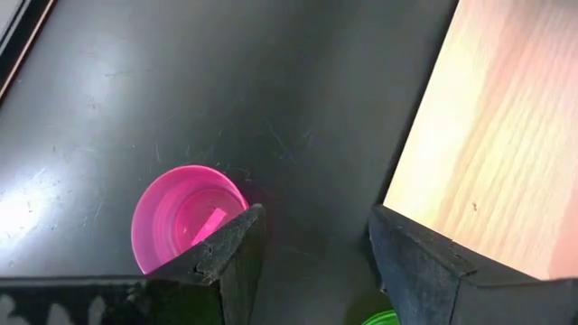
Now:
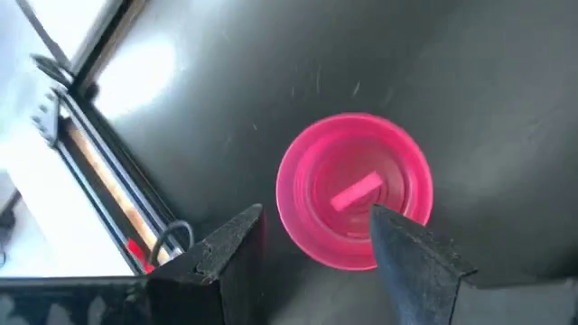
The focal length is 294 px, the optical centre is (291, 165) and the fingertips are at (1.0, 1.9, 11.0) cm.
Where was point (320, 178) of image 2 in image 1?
[179, 223]
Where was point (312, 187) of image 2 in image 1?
[173, 230]
